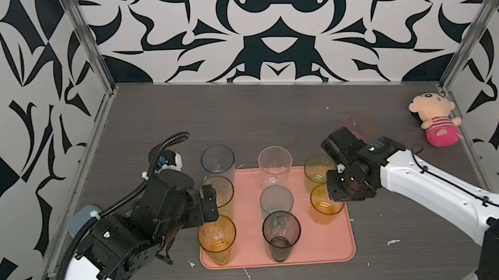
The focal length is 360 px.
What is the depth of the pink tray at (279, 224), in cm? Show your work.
True span ≈ 20.9 cm
Edge pixels: (279, 180), (279, 269)
Apparent span = 269 - 180 = 89 px
Depth = focal length * true span / apparent span = 360 * 20.9 / 89 = 84.5 cm
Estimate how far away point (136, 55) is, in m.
1.201
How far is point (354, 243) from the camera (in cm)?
87.4
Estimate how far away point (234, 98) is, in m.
1.269
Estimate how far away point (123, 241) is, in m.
0.479
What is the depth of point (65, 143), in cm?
103.3
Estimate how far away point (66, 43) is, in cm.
104.7
